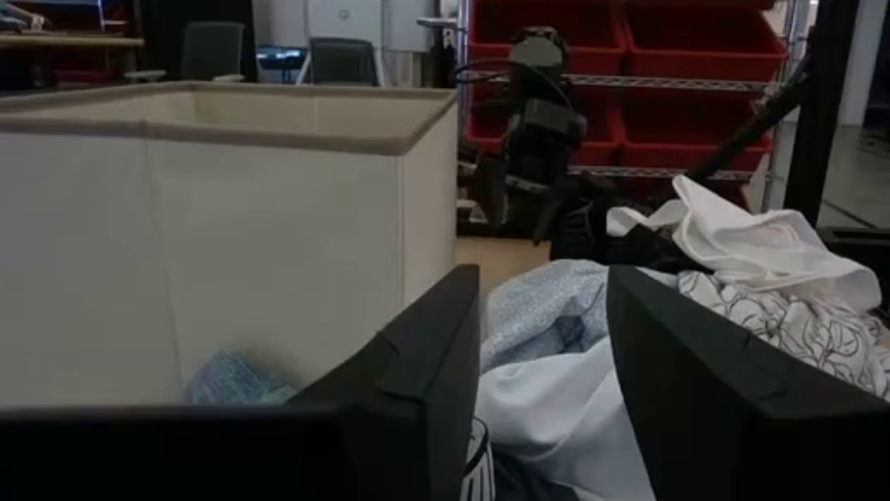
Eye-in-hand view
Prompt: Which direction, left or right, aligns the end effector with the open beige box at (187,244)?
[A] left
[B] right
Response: [A]

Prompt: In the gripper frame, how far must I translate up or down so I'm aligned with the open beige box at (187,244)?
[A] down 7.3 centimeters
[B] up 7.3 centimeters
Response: [A]

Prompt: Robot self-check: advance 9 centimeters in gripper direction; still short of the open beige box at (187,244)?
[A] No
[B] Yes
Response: [B]

